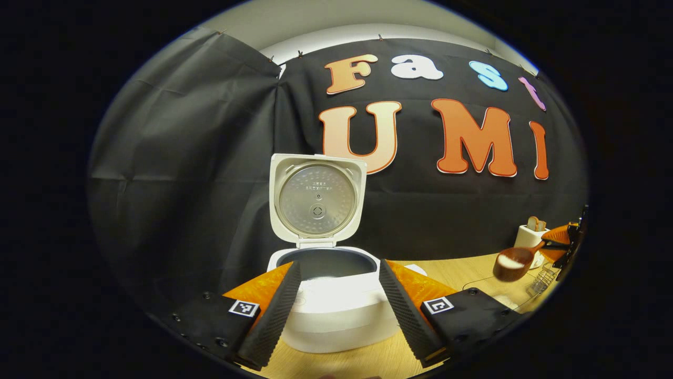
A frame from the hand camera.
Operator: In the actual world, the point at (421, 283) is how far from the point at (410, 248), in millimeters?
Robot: 552 mm
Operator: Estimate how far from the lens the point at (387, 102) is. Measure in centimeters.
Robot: 52.6 cm
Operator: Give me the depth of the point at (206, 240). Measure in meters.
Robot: 0.447 m
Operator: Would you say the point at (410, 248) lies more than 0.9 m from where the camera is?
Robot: no
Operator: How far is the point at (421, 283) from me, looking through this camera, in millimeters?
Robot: 93 mm
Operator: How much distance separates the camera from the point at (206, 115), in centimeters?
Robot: 43.6 cm
